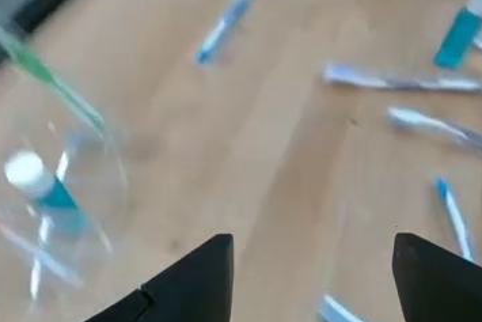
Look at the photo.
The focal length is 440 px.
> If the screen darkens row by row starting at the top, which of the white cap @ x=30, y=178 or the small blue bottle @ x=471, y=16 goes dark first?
the small blue bottle
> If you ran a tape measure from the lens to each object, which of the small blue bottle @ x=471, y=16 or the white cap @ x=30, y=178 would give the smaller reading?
the white cap
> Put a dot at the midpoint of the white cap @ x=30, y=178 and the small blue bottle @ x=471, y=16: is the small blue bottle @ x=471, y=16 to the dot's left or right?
right
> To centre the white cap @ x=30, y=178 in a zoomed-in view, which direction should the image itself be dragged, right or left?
right
